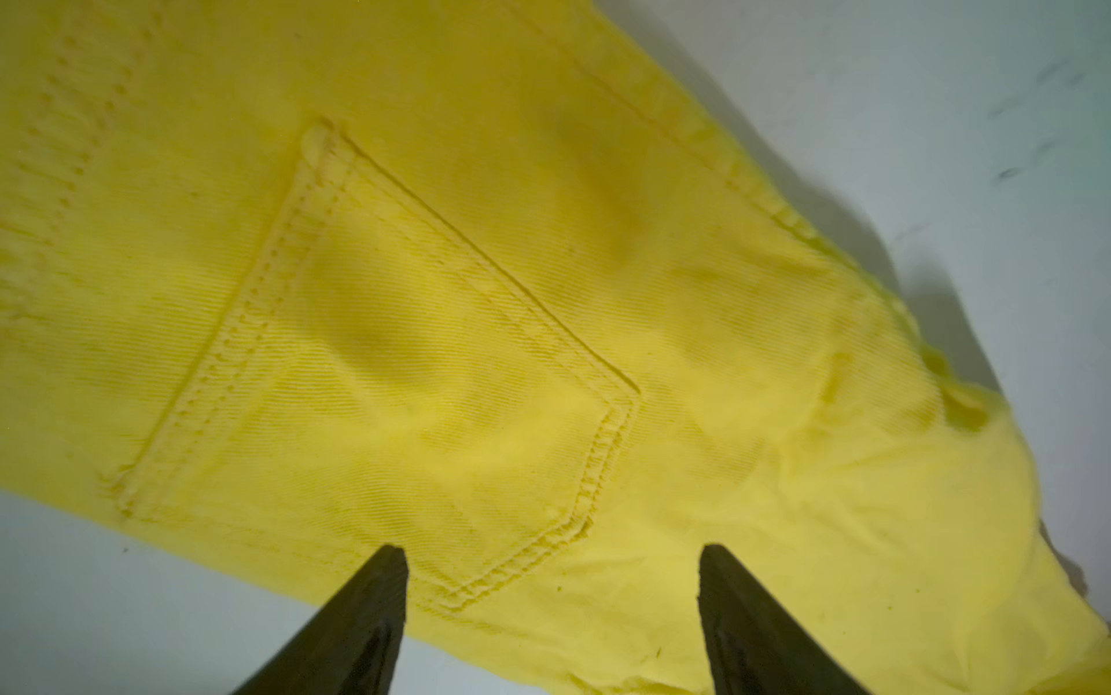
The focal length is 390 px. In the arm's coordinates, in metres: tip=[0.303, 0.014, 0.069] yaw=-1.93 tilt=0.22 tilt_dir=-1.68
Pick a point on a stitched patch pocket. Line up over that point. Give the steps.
Stitched patch pocket: at (390, 372)
Going straight down, the gripper lands at: (521, 443)
Gap right in the picture ≈ -0.039 m
Gap up in the picture ≈ 0.031 m
Picture right, in the arm's axes = (cos(yaw), sin(yaw)) = (cos(-1.93), sin(-1.93)) = (-0.352, -0.936)
Picture up, in the arm's axes = (-sin(yaw), cos(yaw)) = (0.936, -0.352)
Move = gap right × picture right + gap up × picture up = -0.039 × (-0.352, -0.936) + 0.031 × (0.936, -0.352) = (0.043, 0.026) m
New position = tip + move = (0.303, 0.014) + (0.043, 0.026) = (0.346, 0.040) m
Length of the move = √(0.043² + 0.026²) = 0.050 m
Lined up already (within 0.02 m)? 0.050 ≥ 0.02, so no
